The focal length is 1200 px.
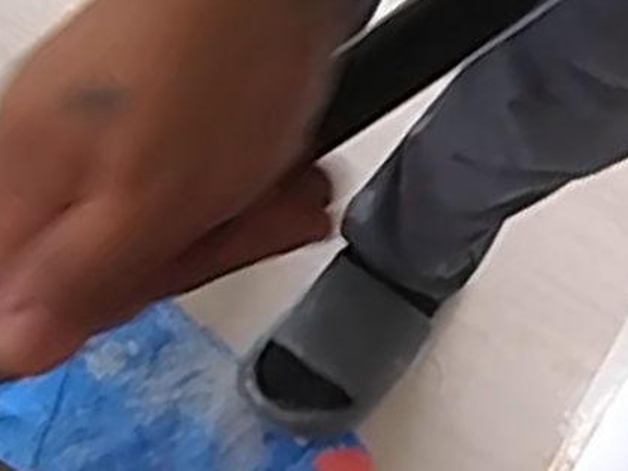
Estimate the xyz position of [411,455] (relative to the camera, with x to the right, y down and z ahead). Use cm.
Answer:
(8.5, 19.5, 107.8)

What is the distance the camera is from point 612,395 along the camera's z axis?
3.640ft

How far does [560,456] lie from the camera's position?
108.8 centimetres

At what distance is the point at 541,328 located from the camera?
1.12 meters

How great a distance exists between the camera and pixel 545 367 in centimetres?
111.5

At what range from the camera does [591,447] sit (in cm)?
107.0

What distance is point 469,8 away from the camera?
1.146 ft

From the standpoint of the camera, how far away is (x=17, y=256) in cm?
27.8

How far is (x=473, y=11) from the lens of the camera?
0.35m

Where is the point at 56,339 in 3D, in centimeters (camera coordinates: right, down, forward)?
(-6.1, 2.4, 27.6)

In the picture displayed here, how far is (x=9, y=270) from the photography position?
0.28 meters
